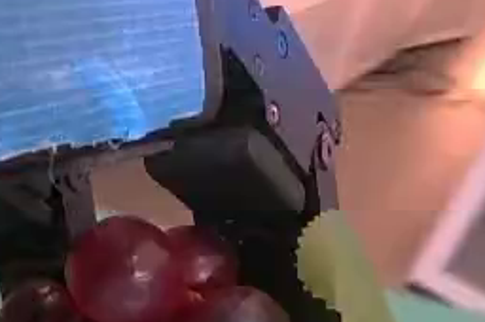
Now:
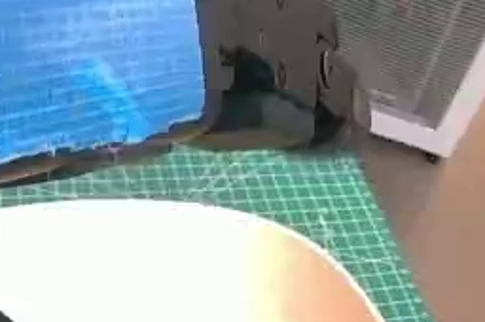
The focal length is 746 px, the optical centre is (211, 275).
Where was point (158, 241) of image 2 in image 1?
out of view
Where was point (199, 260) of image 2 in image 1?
out of view
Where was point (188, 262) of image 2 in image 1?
out of view
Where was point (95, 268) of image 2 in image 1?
out of view
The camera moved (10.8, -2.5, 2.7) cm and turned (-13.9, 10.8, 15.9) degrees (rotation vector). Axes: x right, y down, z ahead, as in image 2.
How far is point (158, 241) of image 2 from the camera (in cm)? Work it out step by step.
Same point in image 1: out of view, so can't triangulate
Estimated depth ≈ 34.6 cm
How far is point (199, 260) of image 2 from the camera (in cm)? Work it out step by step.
Same point in image 1: out of view, so can't triangulate
Estimated depth ≈ 35.3 cm
